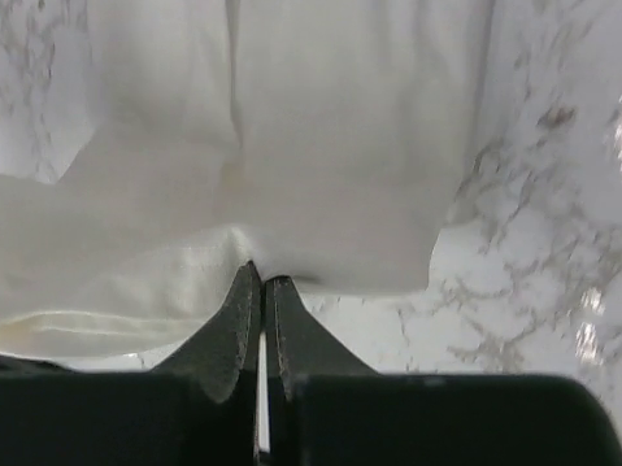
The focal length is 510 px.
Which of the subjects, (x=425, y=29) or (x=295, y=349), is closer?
(x=295, y=349)

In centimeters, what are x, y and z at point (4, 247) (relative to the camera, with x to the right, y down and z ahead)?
(-11.1, 0.5, 17.5)

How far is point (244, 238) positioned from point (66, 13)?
23.1 centimetres

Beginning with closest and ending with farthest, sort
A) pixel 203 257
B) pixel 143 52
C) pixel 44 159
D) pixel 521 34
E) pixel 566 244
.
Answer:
pixel 203 257
pixel 521 34
pixel 566 244
pixel 143 52
pixel 44 159

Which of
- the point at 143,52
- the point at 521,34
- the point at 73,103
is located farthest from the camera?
the point at 73,103

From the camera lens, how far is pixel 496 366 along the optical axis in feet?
0.818

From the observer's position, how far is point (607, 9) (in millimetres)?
184

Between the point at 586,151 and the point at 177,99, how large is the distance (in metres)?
0.192

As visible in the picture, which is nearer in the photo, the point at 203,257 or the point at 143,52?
the point at 203,257

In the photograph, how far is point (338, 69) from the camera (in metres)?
0.224

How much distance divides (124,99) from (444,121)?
0.182 meters

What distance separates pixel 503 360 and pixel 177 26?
0.750 ft

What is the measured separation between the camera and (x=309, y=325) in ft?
0.329

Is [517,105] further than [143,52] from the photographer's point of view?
No

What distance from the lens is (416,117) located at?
0.221m

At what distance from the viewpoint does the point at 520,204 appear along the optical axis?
8.64 inches

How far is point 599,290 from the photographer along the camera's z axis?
218 millimetres

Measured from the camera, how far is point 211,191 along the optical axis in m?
0.231

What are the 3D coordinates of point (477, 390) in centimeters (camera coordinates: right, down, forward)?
(1.1, 1.0, 3.5)

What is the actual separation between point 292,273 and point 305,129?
0.108 metres

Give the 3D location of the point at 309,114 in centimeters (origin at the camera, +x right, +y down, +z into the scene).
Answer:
(-0.1, -5.5, 23.6)

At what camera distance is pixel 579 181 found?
207 mm

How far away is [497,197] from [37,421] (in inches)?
8.50
